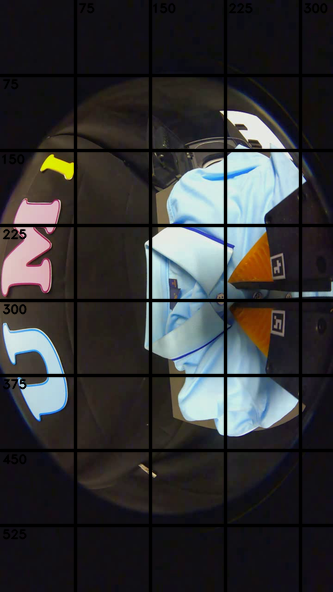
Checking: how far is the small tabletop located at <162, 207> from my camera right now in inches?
8.1

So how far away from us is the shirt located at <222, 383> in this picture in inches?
5.4

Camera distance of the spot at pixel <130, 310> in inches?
25.6

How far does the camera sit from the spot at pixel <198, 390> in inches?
6.0

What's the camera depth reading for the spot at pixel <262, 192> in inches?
4.2

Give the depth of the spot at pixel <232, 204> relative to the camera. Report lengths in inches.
5.1

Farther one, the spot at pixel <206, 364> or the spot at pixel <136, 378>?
spot at pixel <136, 378>

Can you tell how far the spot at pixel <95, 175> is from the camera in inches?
20.2

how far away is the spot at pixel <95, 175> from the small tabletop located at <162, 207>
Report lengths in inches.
28.6

